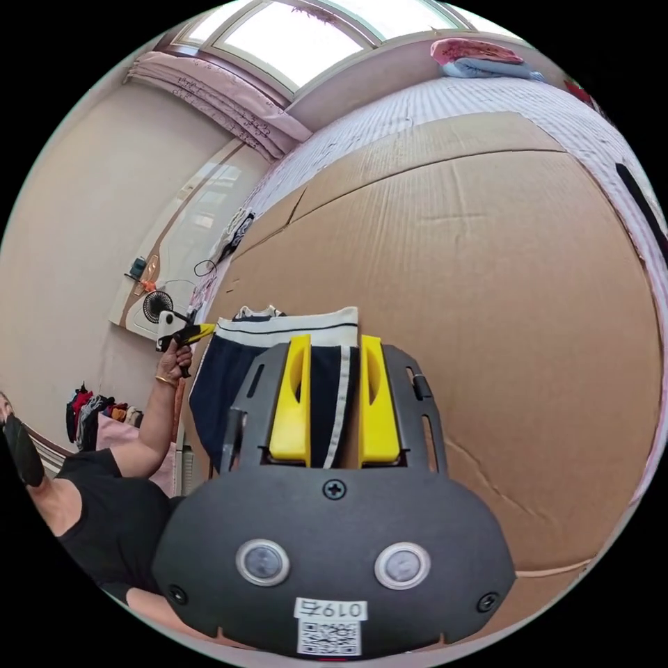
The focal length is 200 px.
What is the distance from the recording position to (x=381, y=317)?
26.3 centimetres

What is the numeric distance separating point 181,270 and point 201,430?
5.532ft

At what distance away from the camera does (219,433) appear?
406 mm

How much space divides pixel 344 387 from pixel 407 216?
303mm

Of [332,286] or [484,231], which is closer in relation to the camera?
[484,231]

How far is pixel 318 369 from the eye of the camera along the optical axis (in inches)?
10.29

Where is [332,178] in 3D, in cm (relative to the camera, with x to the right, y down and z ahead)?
(-1.4, -56.5, 56.4)

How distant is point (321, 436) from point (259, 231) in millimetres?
1003

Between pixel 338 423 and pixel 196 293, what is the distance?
1.843m

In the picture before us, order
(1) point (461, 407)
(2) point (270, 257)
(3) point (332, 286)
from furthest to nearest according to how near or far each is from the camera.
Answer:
(2) point (270, 257) > (3) point (332, 286) > (1) point (461, 407)

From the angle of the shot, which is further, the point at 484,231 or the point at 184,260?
the point at 184,260

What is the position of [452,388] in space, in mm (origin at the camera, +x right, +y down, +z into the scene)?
(120, 53, 177)

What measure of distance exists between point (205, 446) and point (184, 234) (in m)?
2.035

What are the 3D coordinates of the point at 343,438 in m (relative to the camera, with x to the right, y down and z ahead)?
(0.009, 0.132, 0.233)

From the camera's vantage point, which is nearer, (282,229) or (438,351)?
(438,351)

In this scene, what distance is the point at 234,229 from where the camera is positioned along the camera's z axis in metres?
1.189

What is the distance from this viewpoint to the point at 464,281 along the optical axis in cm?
20.1

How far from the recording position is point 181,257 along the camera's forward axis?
1431 millimetres

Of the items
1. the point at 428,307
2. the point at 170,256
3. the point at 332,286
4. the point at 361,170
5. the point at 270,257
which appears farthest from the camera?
the point at 170,256

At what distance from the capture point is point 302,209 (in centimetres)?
61.0

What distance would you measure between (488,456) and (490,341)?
0.114m

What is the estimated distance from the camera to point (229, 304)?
2.467ft

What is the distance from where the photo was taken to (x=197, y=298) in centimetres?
137.6
